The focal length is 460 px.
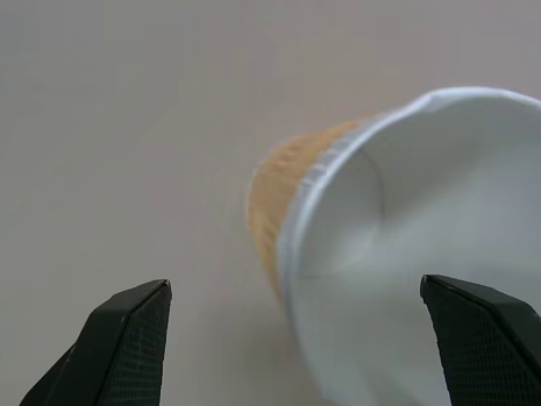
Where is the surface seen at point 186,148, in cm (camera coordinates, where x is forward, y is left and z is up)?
(17.5, 3.2, 2.1)

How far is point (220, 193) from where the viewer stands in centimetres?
18.3

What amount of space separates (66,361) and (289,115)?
0.455 feet

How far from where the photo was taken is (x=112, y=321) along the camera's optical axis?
0.236ft

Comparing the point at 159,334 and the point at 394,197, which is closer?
the point at 159,334

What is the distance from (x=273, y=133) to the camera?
0.185 m

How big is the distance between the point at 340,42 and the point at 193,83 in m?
0.060

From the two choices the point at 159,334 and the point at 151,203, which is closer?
the point at 159,334

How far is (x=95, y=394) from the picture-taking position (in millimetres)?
59

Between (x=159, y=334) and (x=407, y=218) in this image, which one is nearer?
(x=159, y=334)

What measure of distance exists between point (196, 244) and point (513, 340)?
129 mm

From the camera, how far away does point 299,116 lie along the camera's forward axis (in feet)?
0.612

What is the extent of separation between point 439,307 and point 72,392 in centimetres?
7.3

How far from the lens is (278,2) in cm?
17.5

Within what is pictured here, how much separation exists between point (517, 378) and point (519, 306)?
0.014m

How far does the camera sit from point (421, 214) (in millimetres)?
163

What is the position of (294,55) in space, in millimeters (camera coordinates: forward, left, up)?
(181, -9, 57)

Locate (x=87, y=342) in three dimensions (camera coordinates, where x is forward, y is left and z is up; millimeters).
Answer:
(68, 28, -21)

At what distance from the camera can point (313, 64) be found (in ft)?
0.603

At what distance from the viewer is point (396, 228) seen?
0.187 meters

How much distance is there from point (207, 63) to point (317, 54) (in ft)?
0.142
